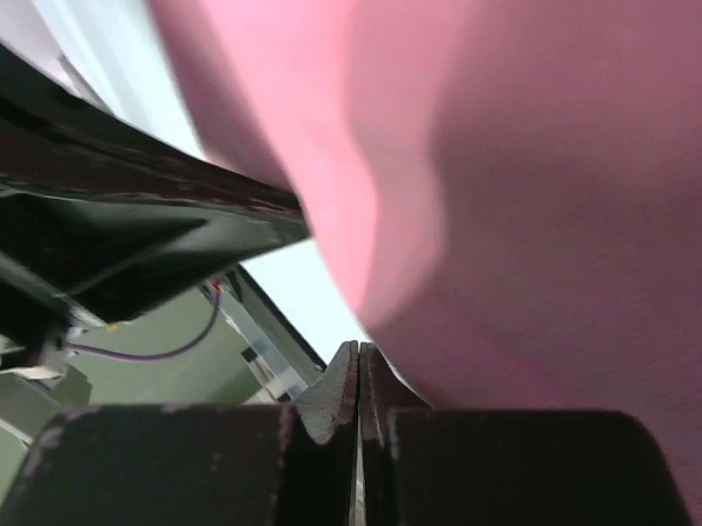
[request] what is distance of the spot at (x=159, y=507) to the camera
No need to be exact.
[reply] 29 millimetres.
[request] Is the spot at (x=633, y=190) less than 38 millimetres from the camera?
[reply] No.
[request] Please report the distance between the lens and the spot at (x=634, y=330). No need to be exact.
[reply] 76 millimetres.
